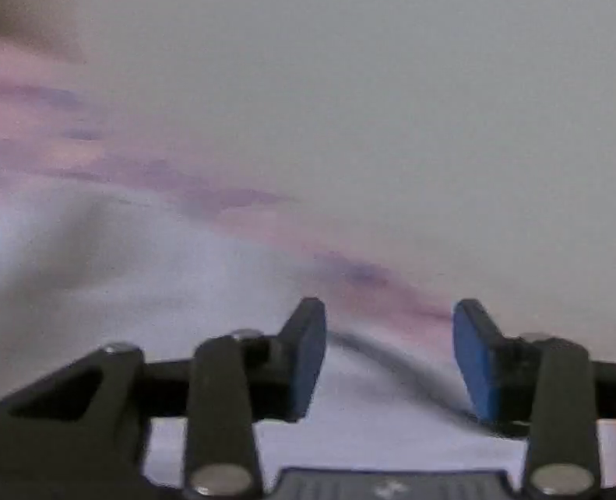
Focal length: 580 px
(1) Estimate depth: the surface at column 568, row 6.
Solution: About 0.241 metres
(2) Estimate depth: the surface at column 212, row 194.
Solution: About 0.419 metres
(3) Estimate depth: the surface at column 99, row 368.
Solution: About 0.089 metres
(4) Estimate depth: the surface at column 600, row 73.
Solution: About 0.245 metres
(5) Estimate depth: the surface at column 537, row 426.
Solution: About 0.068 metres
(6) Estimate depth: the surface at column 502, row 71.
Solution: About 0.282 metres
